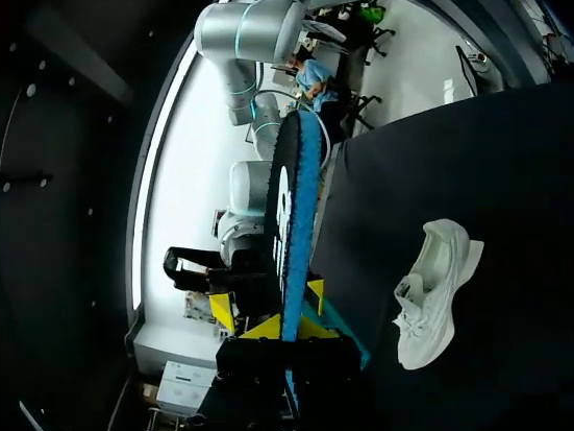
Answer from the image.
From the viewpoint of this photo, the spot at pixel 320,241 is 38 inches away.
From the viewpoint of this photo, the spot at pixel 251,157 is 121 inches away.
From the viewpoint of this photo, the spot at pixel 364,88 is 95 inches away.
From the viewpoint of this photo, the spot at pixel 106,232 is 93 inches away.
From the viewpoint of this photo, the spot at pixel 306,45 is 106 inches away.
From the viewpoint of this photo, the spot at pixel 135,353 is 98 inches away.
